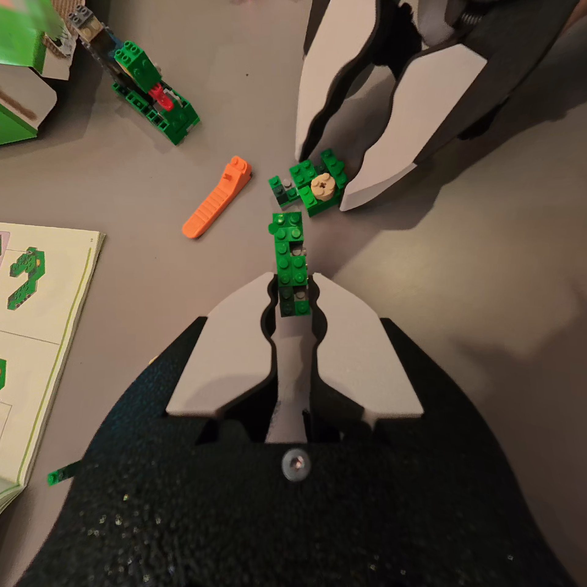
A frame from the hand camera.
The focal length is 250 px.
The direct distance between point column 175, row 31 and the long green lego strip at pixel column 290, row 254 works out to 282 mm.
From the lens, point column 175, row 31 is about 242 mm away.
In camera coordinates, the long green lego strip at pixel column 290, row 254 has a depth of 140 mm.
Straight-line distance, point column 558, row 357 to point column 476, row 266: 64 mm.
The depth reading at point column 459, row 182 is 164 mm.
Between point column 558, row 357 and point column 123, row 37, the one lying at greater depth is point column 123, row 37.
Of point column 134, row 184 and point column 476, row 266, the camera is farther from point column 134, row 184.
